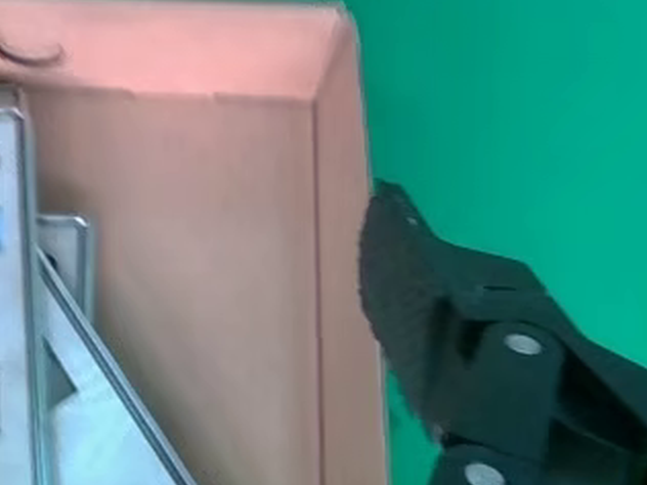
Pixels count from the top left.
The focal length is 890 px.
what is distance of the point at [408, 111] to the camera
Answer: 0.327 metres
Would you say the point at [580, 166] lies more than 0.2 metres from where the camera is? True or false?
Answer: True
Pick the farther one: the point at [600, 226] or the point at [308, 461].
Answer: The point at [600, 226]
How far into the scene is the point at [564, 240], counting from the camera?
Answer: 0.319 metres
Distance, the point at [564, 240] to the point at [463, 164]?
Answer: 0.040 metres
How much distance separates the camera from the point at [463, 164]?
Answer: 0.323 metres
